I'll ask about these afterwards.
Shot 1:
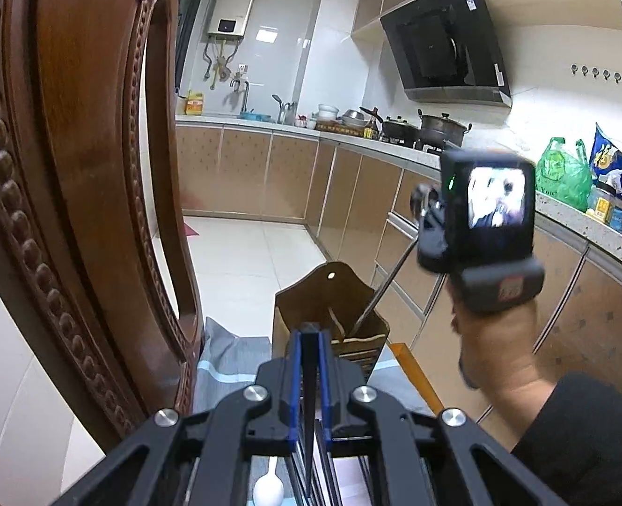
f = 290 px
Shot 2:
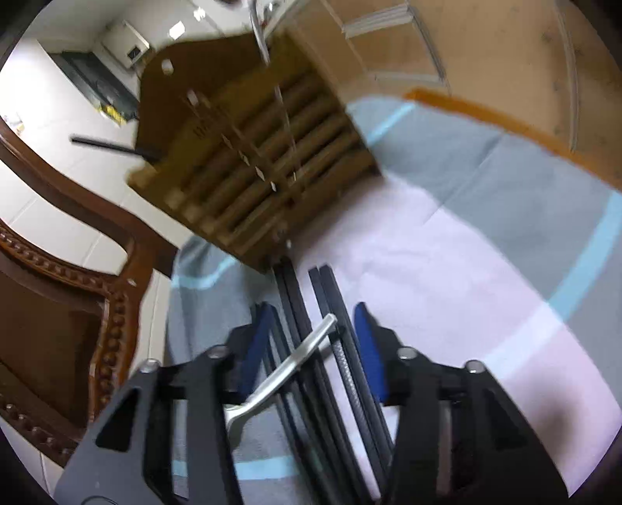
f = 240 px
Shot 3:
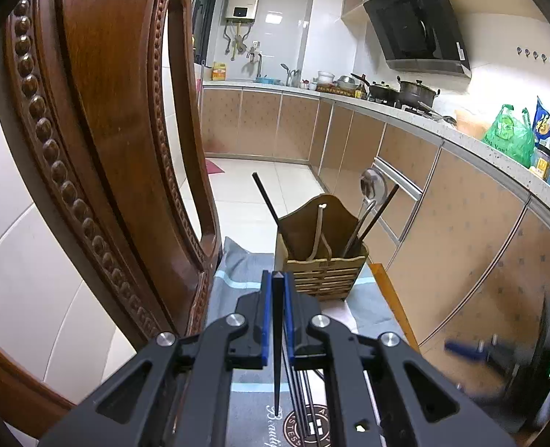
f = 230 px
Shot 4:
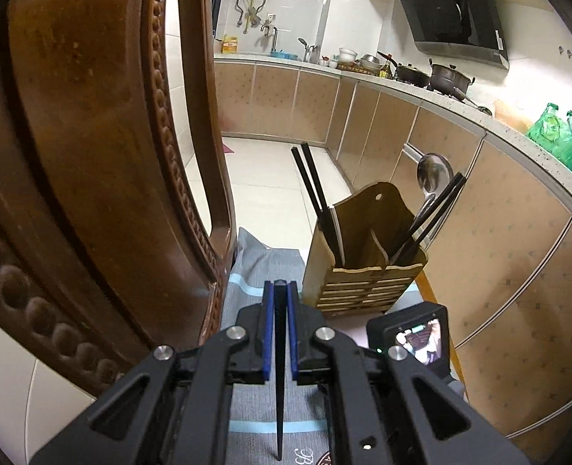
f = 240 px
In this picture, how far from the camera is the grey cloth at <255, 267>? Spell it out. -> three hundred ninety-three millimetres
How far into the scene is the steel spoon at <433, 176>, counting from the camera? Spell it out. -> two hundred sixty-eight millimetres
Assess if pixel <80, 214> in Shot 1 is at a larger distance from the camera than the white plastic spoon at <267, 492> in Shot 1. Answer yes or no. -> no
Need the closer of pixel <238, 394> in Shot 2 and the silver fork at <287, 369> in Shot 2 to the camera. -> pixel <238, 394> in Shot 2
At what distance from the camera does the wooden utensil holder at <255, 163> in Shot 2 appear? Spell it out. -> one hundred forty-six millimetres
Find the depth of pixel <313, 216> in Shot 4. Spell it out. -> one thousand two hundred eighty-nine millimetres
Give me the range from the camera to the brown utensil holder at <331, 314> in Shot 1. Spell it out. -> three hundred seventy-eight millimetres
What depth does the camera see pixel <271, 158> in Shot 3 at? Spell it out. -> two thousand two hundred seventy-one millimetres
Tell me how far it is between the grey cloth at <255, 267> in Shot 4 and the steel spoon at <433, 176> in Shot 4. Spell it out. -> three hundred thirteen millimetres
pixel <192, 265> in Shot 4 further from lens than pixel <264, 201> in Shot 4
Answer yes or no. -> no
